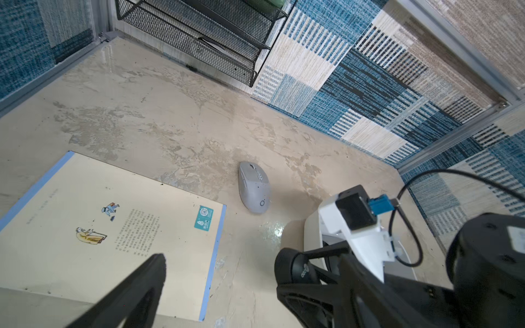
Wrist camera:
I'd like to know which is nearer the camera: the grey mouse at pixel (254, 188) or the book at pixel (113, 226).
That's the book.

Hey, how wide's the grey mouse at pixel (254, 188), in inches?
My estimate is 2.5 in.

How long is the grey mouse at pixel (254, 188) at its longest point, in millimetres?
Approximately 102 mm.

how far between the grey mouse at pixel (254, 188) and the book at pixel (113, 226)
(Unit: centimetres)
roughly 22.0 cm

